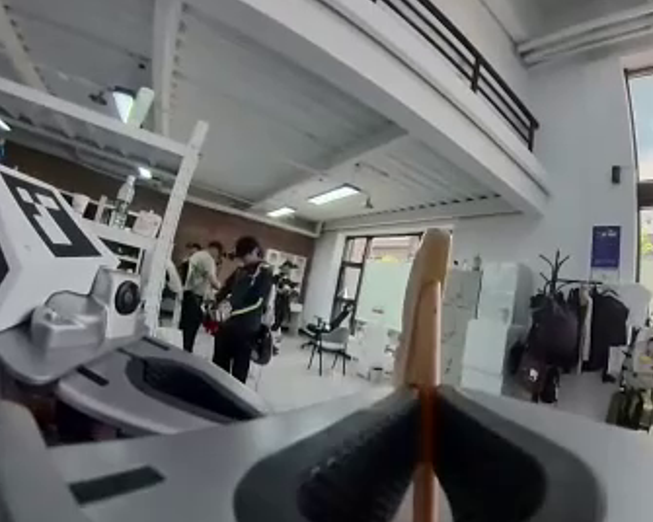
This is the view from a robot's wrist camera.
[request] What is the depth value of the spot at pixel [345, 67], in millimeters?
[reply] 1600
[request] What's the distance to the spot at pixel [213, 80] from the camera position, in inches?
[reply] 99.2
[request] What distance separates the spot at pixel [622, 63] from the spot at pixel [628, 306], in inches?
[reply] 126.9
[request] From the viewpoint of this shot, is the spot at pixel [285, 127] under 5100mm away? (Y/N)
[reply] Y
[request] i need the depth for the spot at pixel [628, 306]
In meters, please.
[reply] 1.698
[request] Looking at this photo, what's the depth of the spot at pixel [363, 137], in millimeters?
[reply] 2879
